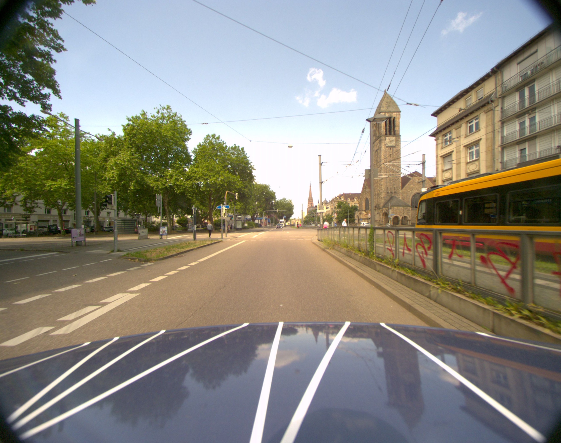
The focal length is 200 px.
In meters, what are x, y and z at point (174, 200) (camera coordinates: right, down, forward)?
(-21.64, -4.61, 39.66)

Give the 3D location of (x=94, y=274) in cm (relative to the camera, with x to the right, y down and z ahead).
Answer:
(-660, 178, 696)

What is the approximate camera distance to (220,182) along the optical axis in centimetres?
3117

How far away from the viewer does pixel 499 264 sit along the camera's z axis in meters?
2.36

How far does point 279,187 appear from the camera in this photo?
44.6m

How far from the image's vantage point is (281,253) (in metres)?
10.6

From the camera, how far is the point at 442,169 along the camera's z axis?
98.5 feet

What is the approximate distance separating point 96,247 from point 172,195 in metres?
28.7

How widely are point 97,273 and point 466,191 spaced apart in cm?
1560

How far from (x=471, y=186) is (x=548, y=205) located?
2.86 metres

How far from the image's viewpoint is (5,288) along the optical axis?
5.56 meters

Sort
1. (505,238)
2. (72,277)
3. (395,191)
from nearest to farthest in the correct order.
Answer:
(72,277) → (505,238) → (395,191)

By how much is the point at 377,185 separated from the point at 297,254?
245ft

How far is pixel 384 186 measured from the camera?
7032 cm

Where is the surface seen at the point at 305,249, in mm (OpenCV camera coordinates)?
(1472, 1571, 12047)

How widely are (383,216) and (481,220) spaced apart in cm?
6508

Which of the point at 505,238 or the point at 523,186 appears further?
the point at 505,238

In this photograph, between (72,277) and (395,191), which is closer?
(72,277)

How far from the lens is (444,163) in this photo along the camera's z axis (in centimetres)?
2965

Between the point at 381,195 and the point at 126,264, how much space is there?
7641 cm

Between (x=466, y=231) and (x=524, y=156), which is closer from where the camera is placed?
(x=466, y=231)

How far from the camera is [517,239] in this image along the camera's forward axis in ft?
23.1

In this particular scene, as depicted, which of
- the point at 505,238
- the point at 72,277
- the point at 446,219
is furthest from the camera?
the point at 446,219
